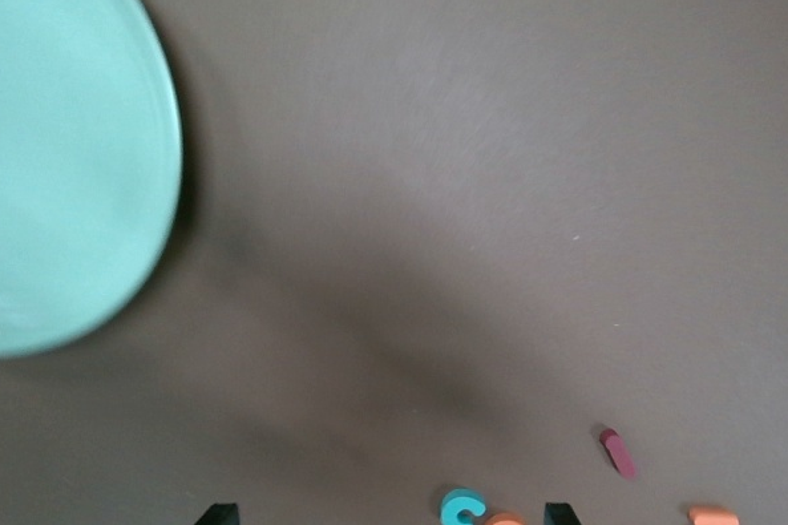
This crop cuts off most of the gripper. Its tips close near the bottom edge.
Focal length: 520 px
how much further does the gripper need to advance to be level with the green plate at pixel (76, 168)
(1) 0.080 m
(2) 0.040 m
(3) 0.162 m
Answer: 1
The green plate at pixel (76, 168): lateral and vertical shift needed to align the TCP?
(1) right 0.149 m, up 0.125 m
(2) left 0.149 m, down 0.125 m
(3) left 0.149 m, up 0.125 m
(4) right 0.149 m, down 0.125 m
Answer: 3
